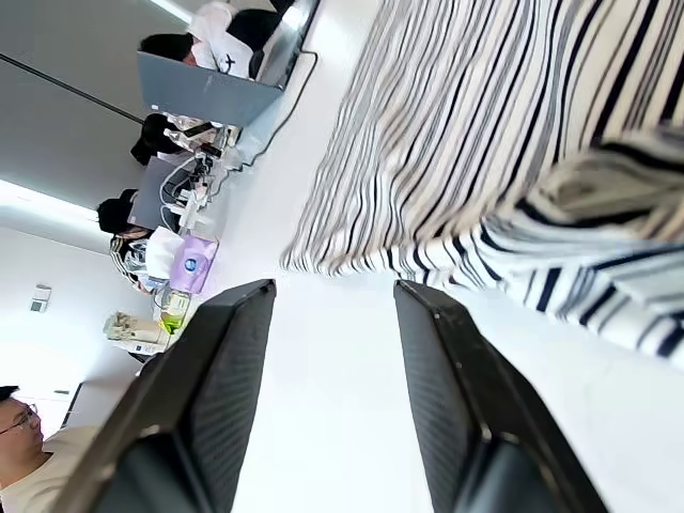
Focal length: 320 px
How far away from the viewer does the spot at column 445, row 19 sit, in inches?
9.9 in
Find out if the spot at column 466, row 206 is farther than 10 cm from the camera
Yes
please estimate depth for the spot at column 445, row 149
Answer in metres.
0.199 m
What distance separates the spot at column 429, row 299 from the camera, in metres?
0.077 m
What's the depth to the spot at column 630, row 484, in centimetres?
9.1 cm
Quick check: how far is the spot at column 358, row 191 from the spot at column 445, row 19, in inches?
5.8 in
